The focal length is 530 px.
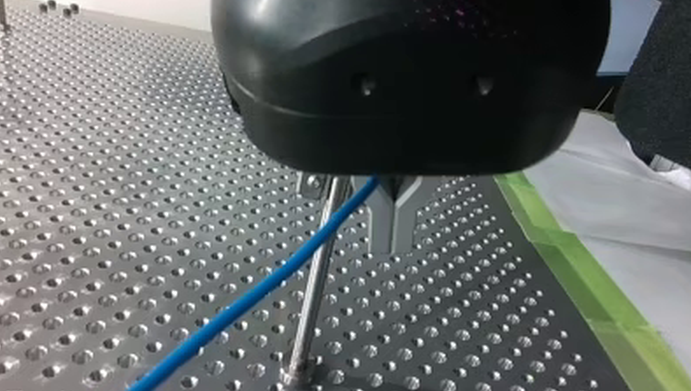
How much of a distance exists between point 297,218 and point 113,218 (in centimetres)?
12.4

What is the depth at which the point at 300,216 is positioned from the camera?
1.300 feet

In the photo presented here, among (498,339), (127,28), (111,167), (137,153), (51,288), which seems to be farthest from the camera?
(127,28)

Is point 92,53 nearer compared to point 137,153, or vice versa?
point 137,153

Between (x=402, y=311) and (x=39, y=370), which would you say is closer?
(x=39, y=370)

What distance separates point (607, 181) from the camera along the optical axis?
62.9cm

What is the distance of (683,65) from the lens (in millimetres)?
742

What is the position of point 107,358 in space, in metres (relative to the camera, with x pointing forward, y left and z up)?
(0.250, 0.112, -0.077)

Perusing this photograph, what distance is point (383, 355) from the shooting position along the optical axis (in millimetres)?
287

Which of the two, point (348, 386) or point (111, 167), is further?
point (111, 167)

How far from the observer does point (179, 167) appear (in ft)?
1.397

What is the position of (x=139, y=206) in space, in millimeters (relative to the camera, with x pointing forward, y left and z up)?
(366, 141, -7)

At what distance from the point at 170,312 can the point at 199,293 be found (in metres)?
0.021

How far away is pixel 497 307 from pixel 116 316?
0.230 m

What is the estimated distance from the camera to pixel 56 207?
1.136 ft

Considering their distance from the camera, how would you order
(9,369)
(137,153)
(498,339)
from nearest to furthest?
(9,369)
(498,339)
(137,153)

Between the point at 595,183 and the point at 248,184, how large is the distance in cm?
40.8

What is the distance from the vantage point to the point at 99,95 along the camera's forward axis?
51.7cm

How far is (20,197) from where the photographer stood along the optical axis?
0.349 metres

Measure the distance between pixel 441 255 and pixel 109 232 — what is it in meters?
0.225

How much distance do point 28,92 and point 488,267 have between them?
43.1cm

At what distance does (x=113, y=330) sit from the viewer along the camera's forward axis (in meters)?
0.266

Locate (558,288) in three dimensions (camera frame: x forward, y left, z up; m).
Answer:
(0.382, -0.154, -0.067)
